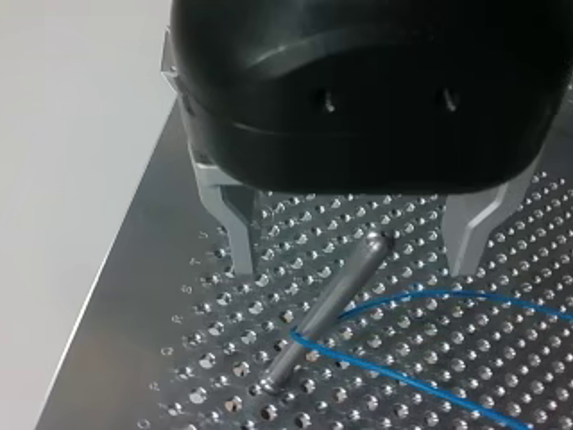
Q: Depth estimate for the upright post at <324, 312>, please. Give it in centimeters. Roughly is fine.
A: That's 23 centimeters.
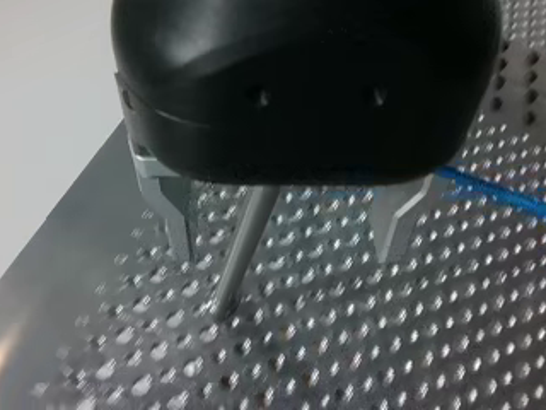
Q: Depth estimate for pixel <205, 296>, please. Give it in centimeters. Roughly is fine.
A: That's 29 centimeters.
